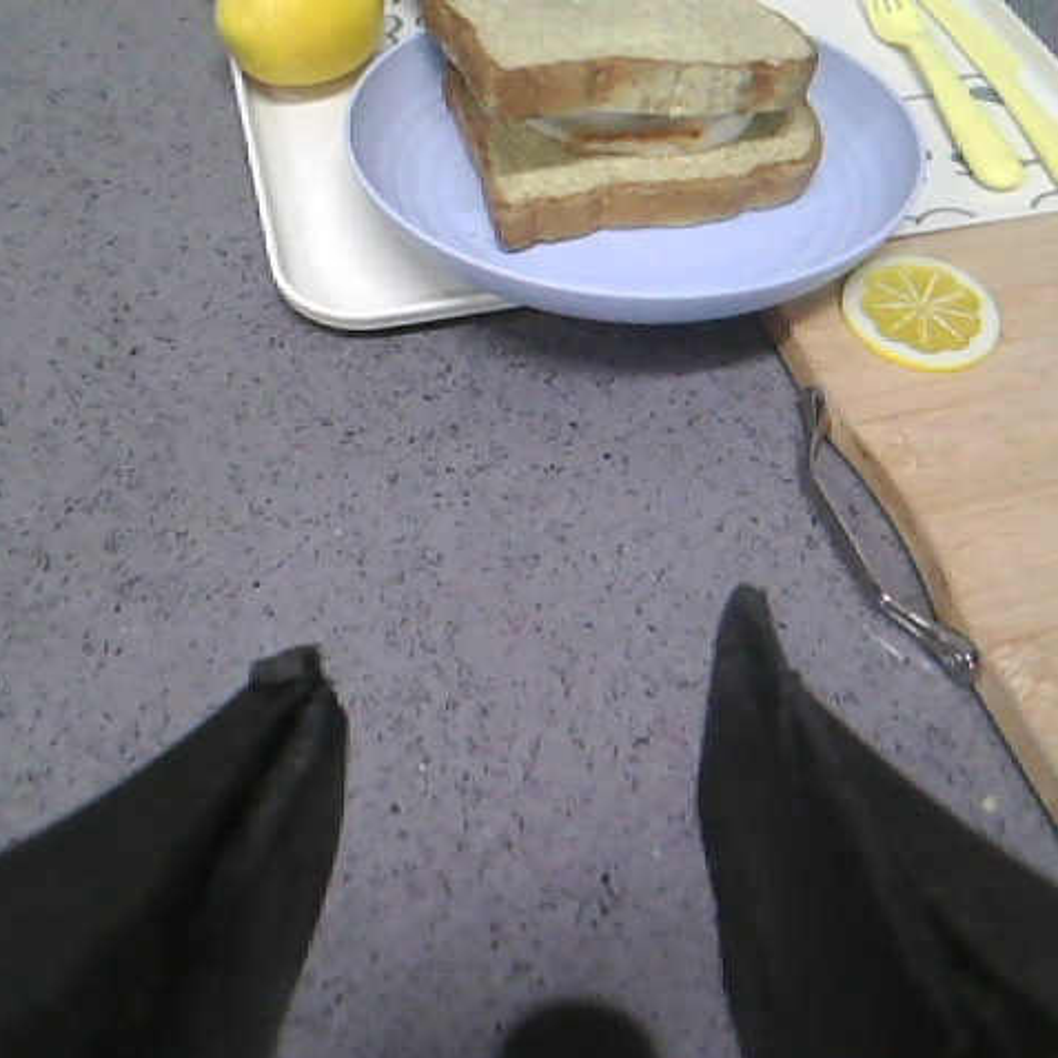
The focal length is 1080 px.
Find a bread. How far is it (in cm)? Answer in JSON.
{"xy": [546, 194], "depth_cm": 40.3}
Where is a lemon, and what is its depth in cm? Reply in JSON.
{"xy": [914, 309], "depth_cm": 40.5}
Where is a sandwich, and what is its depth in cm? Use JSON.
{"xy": [604, 112], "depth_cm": 41.5}
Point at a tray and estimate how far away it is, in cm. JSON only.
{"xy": [344, 267], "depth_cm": 42.4}
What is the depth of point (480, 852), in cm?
29.6
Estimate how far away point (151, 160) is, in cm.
46.1
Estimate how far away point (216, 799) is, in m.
0.084
